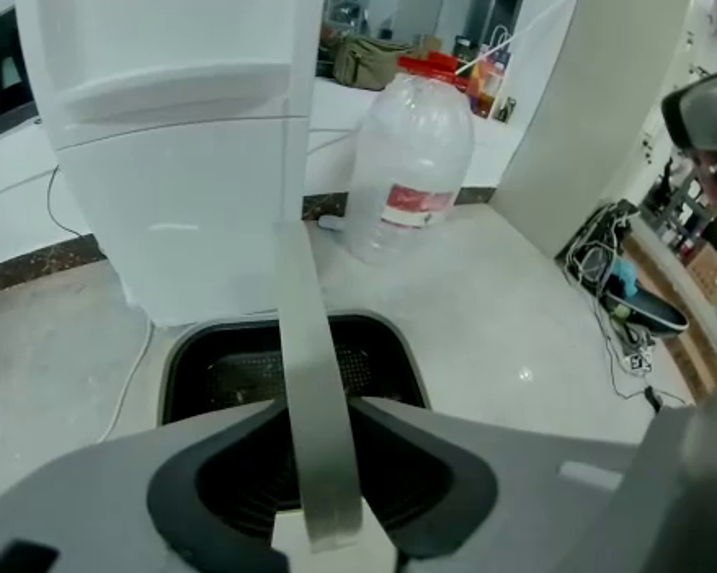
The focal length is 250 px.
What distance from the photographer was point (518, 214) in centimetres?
105.6

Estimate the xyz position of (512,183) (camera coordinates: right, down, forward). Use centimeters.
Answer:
(73.4, -47.2, 104.2)

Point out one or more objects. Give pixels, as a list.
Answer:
- white water dispenser [188, 79]
- big water bottle [410, 164]

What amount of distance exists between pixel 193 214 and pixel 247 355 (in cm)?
20.3

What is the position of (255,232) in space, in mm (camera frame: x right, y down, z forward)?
(-149, -80, 334)

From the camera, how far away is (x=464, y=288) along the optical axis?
2.388 ft

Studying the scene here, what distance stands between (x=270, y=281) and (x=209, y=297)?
0.390 feet

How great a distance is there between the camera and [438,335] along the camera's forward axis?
0.599 meters

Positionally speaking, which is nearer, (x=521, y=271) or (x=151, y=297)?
(x=151, y=297)

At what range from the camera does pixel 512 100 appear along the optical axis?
2.598 feet

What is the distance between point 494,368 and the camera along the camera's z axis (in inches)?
22.72

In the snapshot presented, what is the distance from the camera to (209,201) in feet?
0.870

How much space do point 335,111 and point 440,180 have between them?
0.326 m

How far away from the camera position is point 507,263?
86.8cm

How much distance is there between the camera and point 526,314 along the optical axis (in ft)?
2.384

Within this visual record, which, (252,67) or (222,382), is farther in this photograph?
(222,382)

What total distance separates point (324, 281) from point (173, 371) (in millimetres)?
435

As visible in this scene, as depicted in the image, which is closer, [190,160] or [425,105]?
[190,160]
